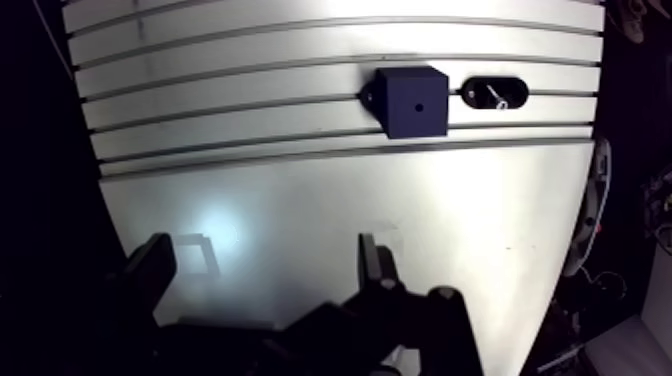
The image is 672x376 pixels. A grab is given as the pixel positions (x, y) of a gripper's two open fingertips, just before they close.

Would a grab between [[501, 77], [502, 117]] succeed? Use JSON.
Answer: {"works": true}

